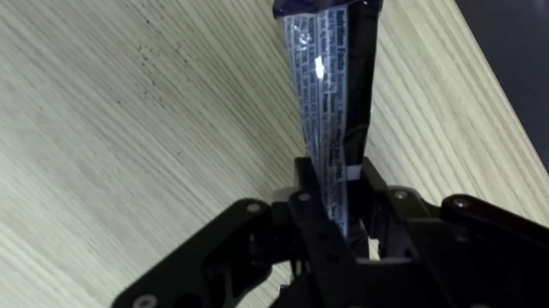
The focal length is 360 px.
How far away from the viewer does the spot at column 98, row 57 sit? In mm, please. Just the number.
179
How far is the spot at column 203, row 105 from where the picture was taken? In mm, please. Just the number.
193
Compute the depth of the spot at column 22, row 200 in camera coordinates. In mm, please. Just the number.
201
